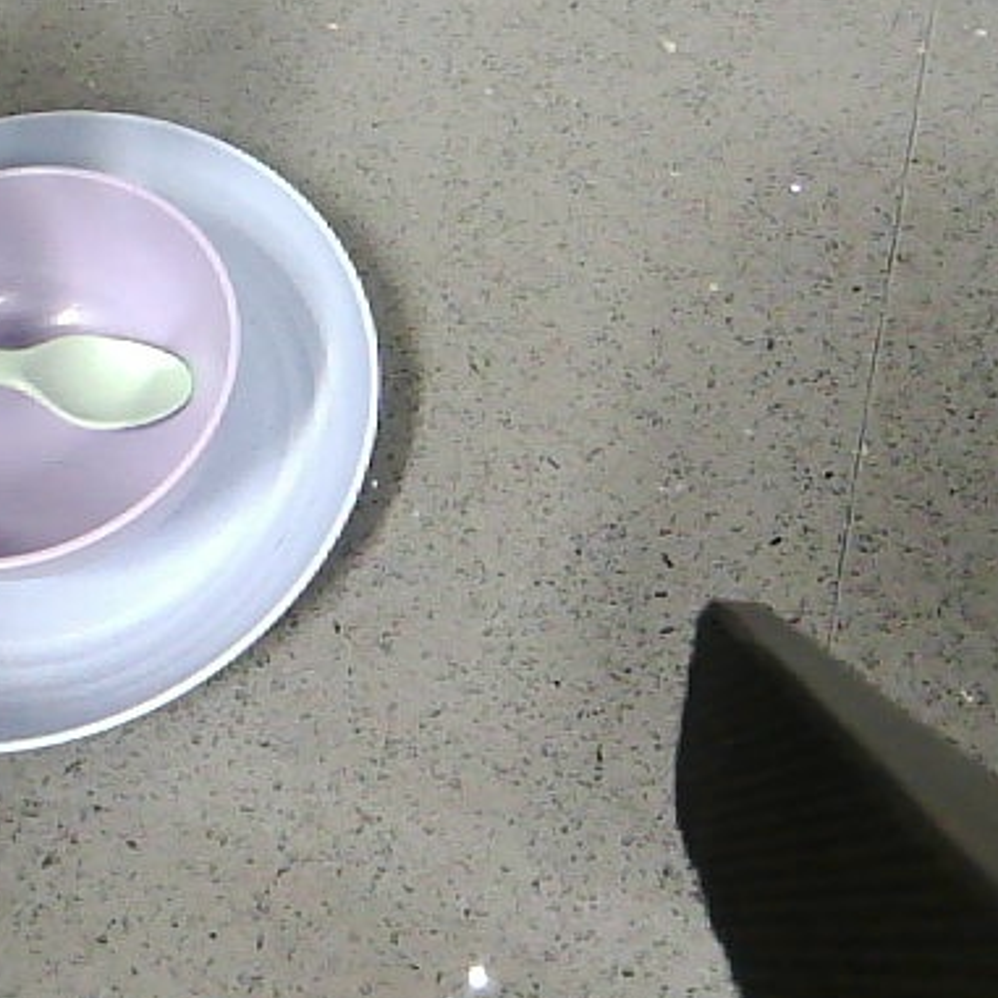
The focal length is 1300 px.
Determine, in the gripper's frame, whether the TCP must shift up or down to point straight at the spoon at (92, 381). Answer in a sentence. It's down.
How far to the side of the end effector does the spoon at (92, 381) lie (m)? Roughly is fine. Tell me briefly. Approximately 0.07 m left.
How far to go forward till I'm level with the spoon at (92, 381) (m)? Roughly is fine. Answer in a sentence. The spoon at (92, 381) is 0.28 m ahead.
